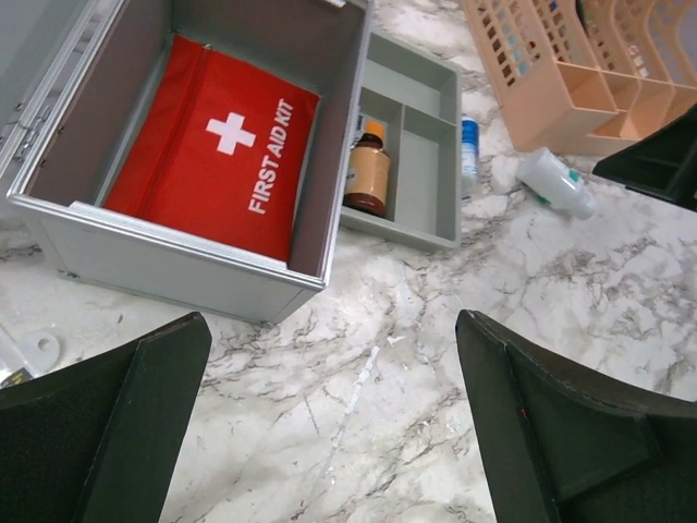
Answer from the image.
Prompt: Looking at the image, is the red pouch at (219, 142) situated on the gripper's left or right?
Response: Left

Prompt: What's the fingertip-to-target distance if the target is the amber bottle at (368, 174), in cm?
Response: About 24.5 cm

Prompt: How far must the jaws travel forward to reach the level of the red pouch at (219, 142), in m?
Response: About 0.207 m

